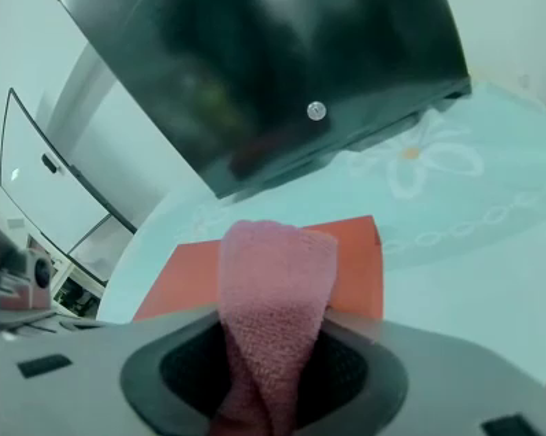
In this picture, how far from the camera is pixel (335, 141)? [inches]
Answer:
9.3 inches.
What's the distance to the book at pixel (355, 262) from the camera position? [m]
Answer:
0.118 metres.
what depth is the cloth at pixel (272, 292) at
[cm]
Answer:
7.3 centimetres.
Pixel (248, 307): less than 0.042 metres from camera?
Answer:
No.
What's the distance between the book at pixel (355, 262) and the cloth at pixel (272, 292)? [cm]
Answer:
6.7 centimetres.
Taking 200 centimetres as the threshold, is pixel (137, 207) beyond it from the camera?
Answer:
No.
